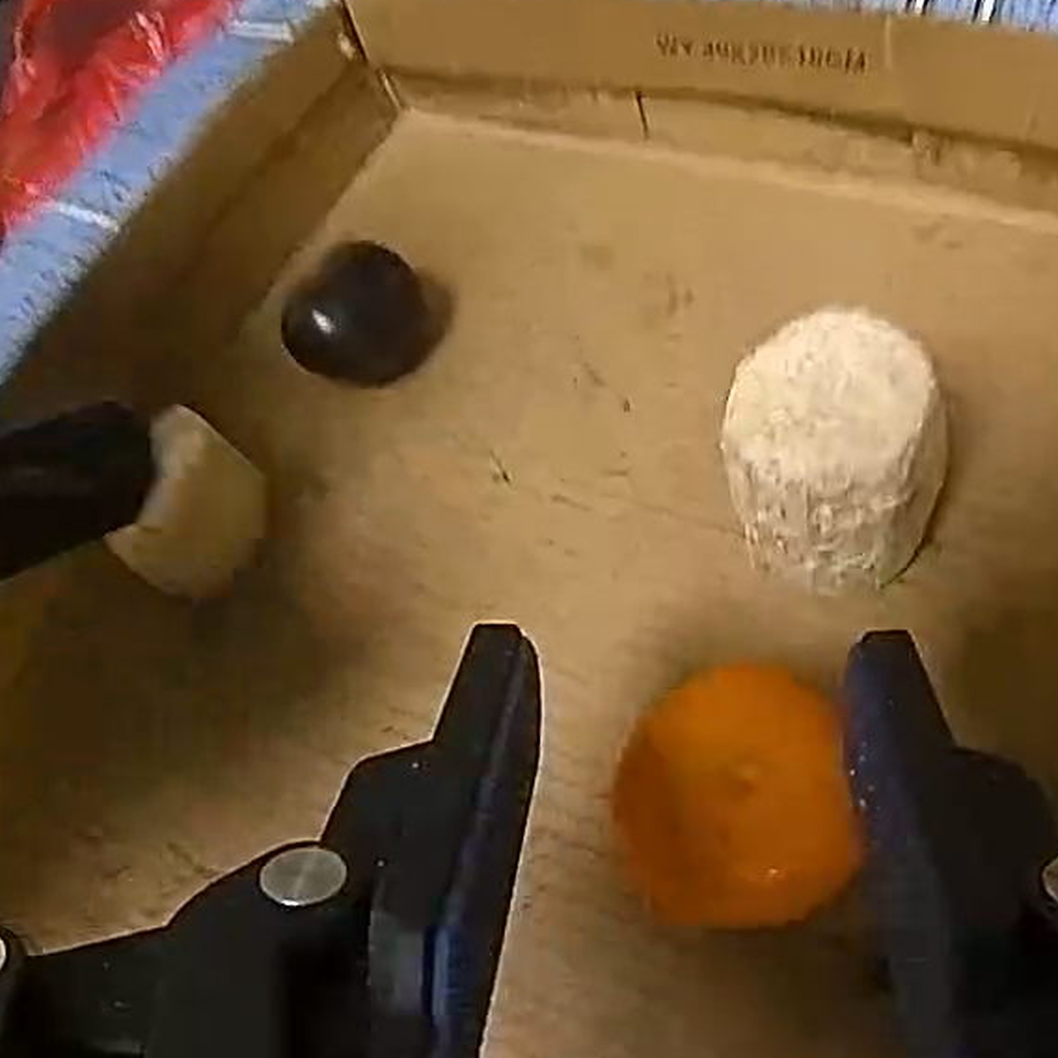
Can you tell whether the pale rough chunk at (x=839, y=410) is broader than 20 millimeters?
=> Yes
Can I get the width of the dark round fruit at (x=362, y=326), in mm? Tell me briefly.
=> Maybe 27 millimeters.
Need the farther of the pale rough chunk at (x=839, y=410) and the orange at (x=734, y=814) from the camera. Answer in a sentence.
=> I'd go with the pale rough chunk.
